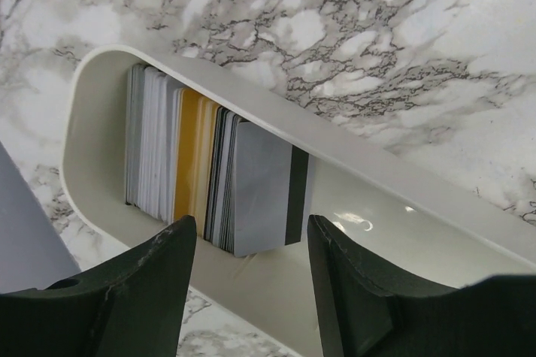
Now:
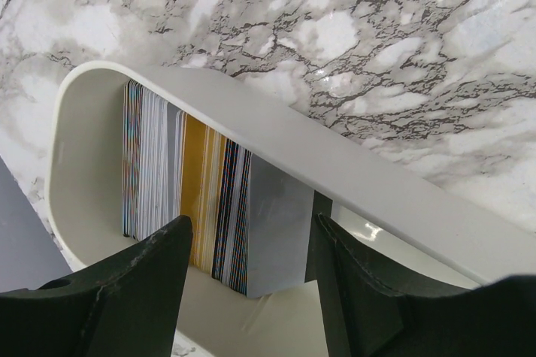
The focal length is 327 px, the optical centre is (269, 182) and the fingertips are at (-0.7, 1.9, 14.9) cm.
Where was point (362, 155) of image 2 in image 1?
[333, 130]
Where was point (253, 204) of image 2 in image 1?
[239, 170]
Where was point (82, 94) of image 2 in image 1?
[95, 74]
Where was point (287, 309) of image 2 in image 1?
[270, 266]
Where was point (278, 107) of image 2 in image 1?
[261, 91]
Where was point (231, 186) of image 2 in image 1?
[220, 154]
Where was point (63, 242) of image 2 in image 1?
[77, 210]
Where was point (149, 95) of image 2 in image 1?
[150, 78]
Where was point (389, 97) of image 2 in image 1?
[352, 80]
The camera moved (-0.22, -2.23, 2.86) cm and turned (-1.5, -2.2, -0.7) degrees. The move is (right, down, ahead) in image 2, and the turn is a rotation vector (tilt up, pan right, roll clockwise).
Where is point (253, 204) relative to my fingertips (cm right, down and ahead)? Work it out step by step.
In image 1: (239, 170)
Lens distortion: small
With the camera's turn undone = (239, 170) rotated by (1.5, 2.2, 0.7) degrees = (252, 161)
Disparity in y = 161 - 204 = -43 px
Pixels from centre = 161 - 182 = -21 px
Depth = (focal length * move down - pixels from centre * move ahead) / disparity = (327 * (-2.23) - (-21) * 2.86) / (-43) = (-729.21 - (-60.06)) / (-43) = -669.15 / (-43) = 15.6 cm
Right of the camera = (x - centre x) * depth / focal length = (253 - 269) * 15.6 / 327 = -0.8 cm
Down from the camera = (y - centre y) * depth / focal length = (204 - 182) * 15.6 / 327 = 1.0 cm
From the fingertips = (right, down, depth) - fingertips = (-0.8, 1.0, 15.6) - (-0.7, 1.9, 14.9) = (-0.1, -0.9, 0.7) cm
Would the fingertips close on that exact spot? maybe
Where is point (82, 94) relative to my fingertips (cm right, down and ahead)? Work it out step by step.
In image 1: (95, 74)
Lens distortion: small
With the camera's turn undone = (95, 74) rotated by (1.5, 2.2, 0.7) degrees = (111, 65)
Disparity in x = 111 - 82 = 29 px
Pixels from centre = 111 - 269 = -158 px
Depth = (focal length * move right - pixels from centre * move ahead) / disparity = (327 * (-0.22) - (-158) * 2.86) / 29 = (-71.94 - (-451.88)) / 29 = 379.94 / 29 = 13.1 cm
Right of the camera = (x - centre x) * depth / focal length = (82 - 269) * 13.1 / 327 = -7.5 cm
Down from the camera = (y - centre y) * depth / focal length = (94 - 182) * 13.1 / 327 = -3.5 cm
From the fingertips = (right, down, depth) - fingertips = (-7.5, -3.5, 13.1) - (-0.7, 1.9, 14.9) = (-6.8, -5.4, -1.8) cm
Would the fingertips close on that exact spot? no
